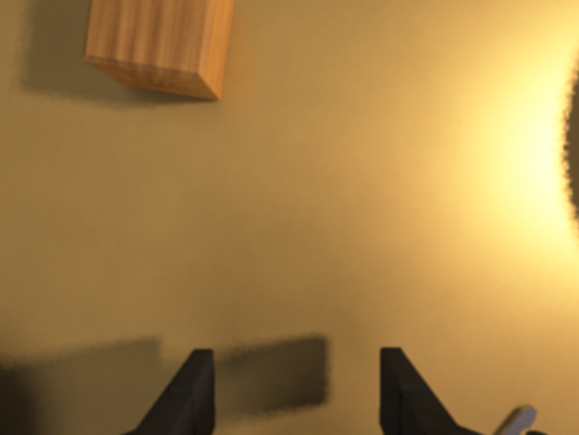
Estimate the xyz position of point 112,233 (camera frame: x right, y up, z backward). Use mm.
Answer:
(-61, -6, -157)

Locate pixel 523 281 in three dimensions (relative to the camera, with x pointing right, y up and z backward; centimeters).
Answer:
(8.4, -2.3, -15.8)

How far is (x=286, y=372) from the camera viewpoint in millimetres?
161

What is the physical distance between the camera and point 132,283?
0.519 ft

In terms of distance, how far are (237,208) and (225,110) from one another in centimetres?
3.3

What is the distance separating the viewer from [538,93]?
0.153 metres

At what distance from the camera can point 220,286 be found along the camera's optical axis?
0.158 m

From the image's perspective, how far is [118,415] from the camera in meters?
0.162

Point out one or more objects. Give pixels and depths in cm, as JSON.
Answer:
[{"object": "block", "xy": [159, 18], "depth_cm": 11.9}]

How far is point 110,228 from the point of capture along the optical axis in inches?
6.16

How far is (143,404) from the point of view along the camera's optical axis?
0.530 feet

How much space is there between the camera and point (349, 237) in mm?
157
